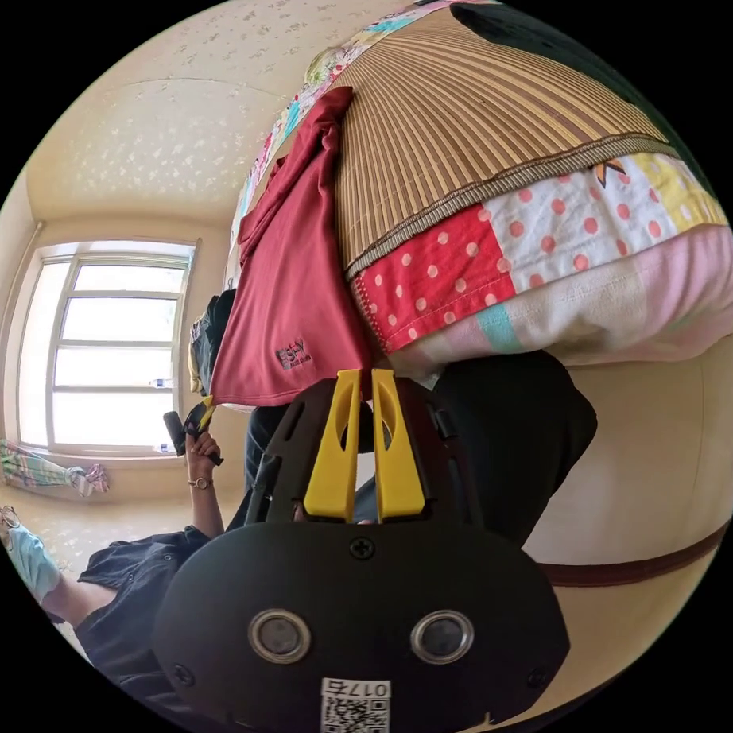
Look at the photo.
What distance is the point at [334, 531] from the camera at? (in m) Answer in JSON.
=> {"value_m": 0.045}
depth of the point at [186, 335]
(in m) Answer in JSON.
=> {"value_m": 1.486}
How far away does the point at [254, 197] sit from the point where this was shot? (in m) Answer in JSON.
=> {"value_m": 0.796}
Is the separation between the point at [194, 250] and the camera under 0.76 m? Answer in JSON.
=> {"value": false}
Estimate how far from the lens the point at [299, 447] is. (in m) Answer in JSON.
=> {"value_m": 0.074}
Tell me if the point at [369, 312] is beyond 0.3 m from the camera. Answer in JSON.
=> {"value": false}
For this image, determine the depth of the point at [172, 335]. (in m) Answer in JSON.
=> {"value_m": 1.510}
